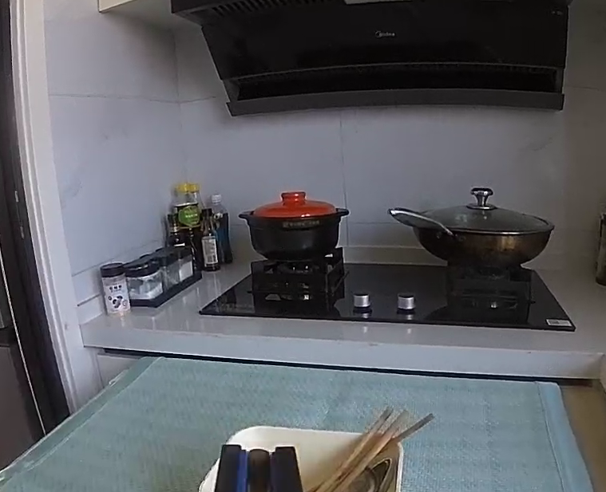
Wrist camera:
<question>How far does the surface at <253, 171> lie from the point of view of this shot? (in millimeters)</question>
<answer>1426 millimeters.</answer>
<question>In three-dimensional space, how far apart are the surface at <253, 171> and the surface at <317, 37>? (in millimeters)</question>
<answer>456 millimeters.</answer>
<question>Need depth of the surface at <470, 384> from the camera. (in millimeters)</question>
<answer>756 millimeters.</answer>
<question>Now determine: the surface at <334, 436> or the surface at <587, 202>, which is farther from the camera?</question>
<answer>The surface at <587, 202>.</answer>
<question>Estimate the distance that separates the surface at <326, 482> and the surface at <587, 202>. (in millimeters)</question>
<answer>1139 millimeters.</answer>
